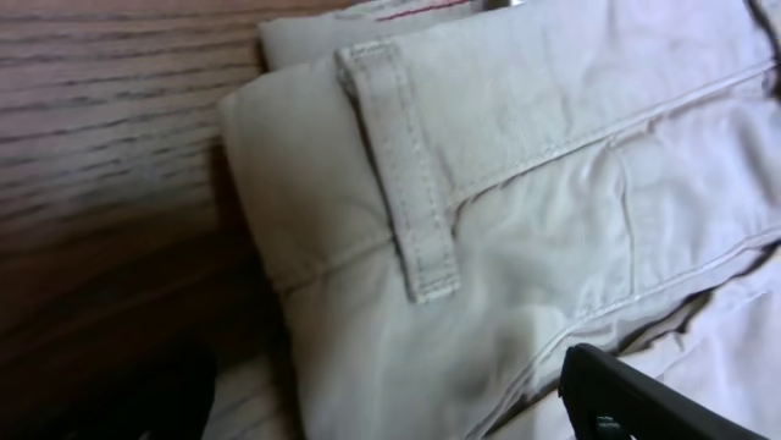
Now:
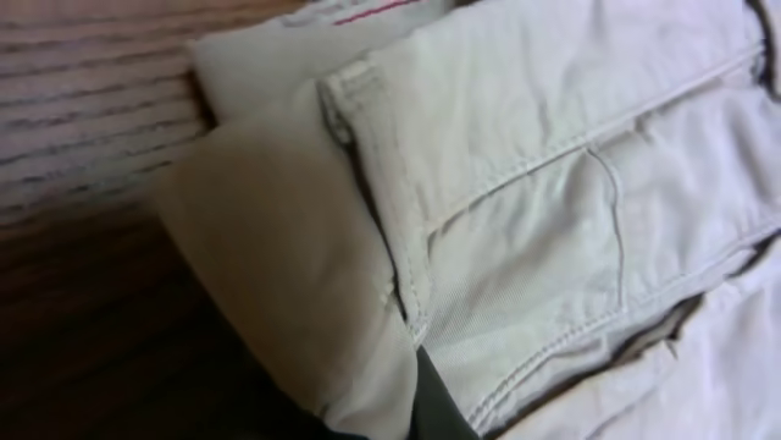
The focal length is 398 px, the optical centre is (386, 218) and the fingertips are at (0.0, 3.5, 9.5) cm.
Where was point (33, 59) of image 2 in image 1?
[137, 44]
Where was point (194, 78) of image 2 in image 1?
[261, 53]
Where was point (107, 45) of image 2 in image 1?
[193, 35]
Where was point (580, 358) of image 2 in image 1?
[592, 339]
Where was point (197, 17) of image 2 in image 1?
[261, 14]
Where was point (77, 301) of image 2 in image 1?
[154, 242]
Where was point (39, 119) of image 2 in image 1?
[137, 92]
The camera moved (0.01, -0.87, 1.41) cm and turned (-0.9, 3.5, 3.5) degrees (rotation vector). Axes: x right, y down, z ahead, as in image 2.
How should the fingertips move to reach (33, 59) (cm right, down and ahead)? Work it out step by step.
Match in image 1: (137, 44)
Lens distortion: small
With the camera's turn undone = (137, 44) rotated by (0.9, -3.5, -3.5) degrees = (89, 46)
Parallax in x = 89 - 33 = 56 px
Pixels from centre = 89 - 386 = -297 px
Depth = (focal length * move right - pixels from centre * move ahead) / parallax = (398 * 0.01 - (-297) * 1.41) / 56 = (3.98 - (-418.77)) / 56 = 422.75 / 56 = 7.5 cm
Right of the camera = (x - centre x) * depth / focal length = (33 - 386) * 7.5 / 398 = -6.7 cm
Down from the camera = (y - centre y) * depth / focal length = (59 - 218) * 7.5 / 398 = -3.0 cm
From the fingertips = (right, down, depth) - fingertips = (-6.7, -3.0, 7.5) - (0.0, 3.5, 9.5) = (-6.7, -6.5, -2.0) cm
Between the fingers? no
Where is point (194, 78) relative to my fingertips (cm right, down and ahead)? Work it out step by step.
Match in image 1: (261, 53)
Lens distortion: small
With the camera's turn undone = (261, 53) rotated by (0.9, -3.5, -3.5) degrees = (222, 51)
Parallax in x = 222 - 194 = 28 px
Pixels from centre = 222 - 386 = -164 px
Depth = (focal length * move right - pixels from centre * move ahead) / parallax = (398 * 0.01 - (-164) * 1.41) / 28 = (3.98 - (-231.24)) / 28 = 235.22 / 28 = 8.4 cm
Right of the camera = (x - centre x) * depth / focal length = (194 - 386) * 8.4 / 398 = -4.1 cm
Down from the camera = (y - centre y) * depth / focal length = (78 - 218) * 8.4 / 398 = -3.0 cm
From the fingertips = (right, down, depth) - fingertips = (-4.1, -3.0, 8.4) - (0.0, 3.5, 9.5) = (-4.1, -6.5, -1.1) cm
Between the fingers? no
